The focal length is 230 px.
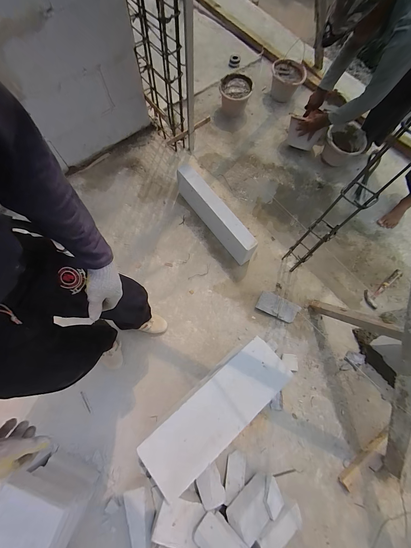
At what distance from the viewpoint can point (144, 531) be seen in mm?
794

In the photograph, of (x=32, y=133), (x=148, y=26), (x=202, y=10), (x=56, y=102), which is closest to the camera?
(x=32, y=133)

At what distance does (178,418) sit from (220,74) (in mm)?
2113

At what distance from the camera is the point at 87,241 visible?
397 millimetres

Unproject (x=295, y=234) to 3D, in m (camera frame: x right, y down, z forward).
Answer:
(0.511, -0.223, 1.277)

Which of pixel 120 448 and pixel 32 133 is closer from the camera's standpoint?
pixel 32 133

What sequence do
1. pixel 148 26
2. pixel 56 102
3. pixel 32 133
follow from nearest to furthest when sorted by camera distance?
pixel 32 133, pixel 148 26, pixel 56 102

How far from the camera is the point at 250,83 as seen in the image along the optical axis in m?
1.422

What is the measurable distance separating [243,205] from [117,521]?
1500mm

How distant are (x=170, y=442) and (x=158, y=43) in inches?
68.92

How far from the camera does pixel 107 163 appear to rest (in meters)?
1.450

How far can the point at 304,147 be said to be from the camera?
134.7 cm

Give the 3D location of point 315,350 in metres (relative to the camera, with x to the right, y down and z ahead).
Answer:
(0.532, 0.371, 1.092)

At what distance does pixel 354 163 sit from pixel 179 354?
1468mm

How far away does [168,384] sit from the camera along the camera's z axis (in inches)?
40.45

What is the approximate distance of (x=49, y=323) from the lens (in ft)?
1.677

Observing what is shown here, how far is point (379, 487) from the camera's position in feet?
3.038

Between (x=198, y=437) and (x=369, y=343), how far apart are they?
2.876 ft

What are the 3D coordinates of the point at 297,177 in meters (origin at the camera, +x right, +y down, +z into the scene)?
(0.569, -0.597, 1.387)

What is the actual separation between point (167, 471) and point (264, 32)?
265.2 centimetres

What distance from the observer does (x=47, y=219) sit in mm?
347

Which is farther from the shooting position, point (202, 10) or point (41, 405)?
point (202, 10)

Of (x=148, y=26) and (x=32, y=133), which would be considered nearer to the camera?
(x=32, y=133)
